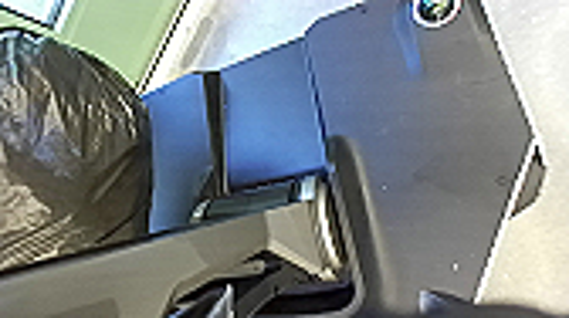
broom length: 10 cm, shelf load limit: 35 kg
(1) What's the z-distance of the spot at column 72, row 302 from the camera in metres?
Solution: 0.136
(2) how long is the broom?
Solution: the broom is 10 cm long.
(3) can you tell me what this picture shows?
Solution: it's a tilted, blurry close-up of a dark grey panelled object with a recess in it, next to a shiny plastic bag on the left and a pale surface on the right.
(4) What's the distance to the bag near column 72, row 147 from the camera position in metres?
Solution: 0.296
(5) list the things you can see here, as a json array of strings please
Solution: ["dark grey panelled object", "shiny dark plastic bag", "round shiny fitting", "pale surface", "green surface"]
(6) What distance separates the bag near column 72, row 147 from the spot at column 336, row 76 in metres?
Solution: 0.309
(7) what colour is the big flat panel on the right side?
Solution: dark grey
